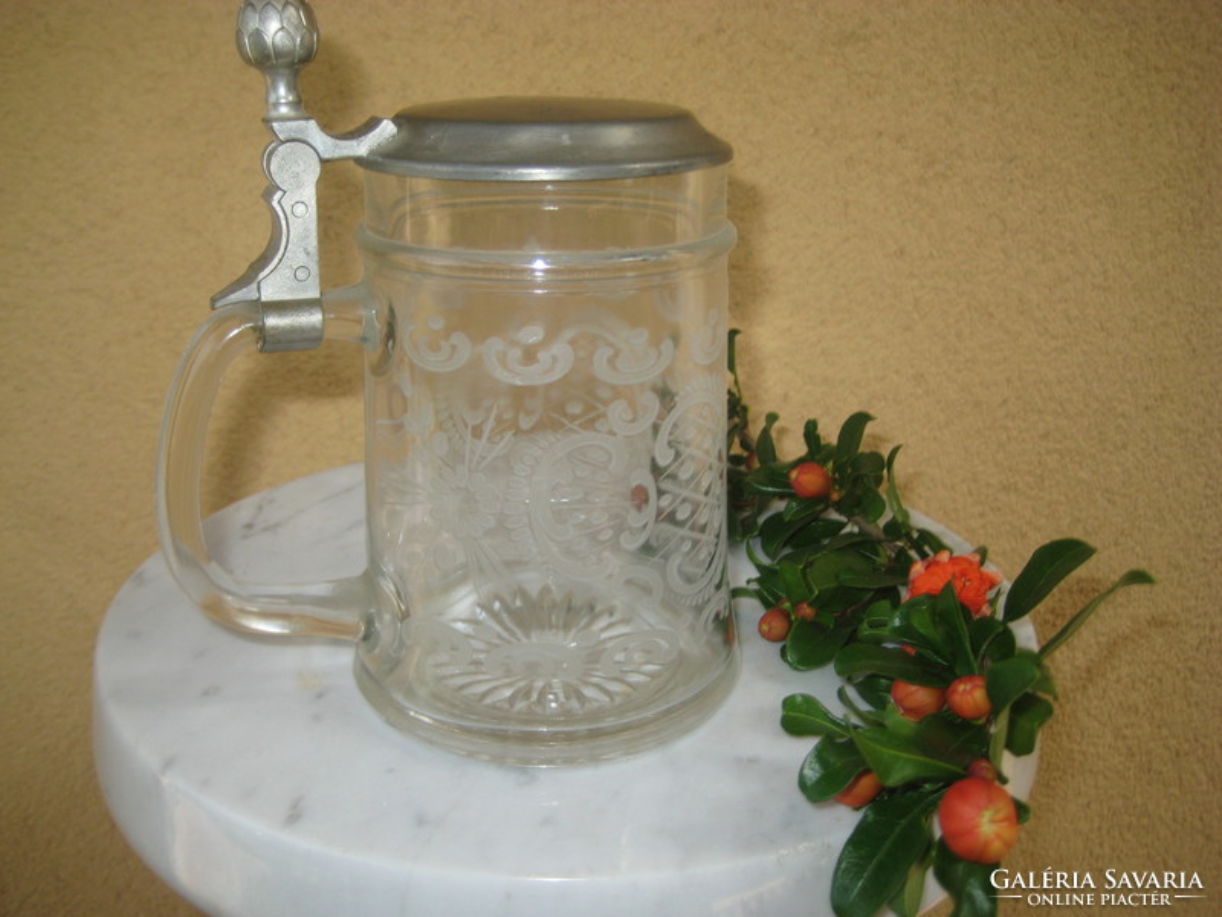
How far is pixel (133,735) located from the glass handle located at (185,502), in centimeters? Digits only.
6.2
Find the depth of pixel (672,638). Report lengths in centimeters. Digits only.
48.4
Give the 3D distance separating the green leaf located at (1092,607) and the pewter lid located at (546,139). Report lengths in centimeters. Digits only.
17.2
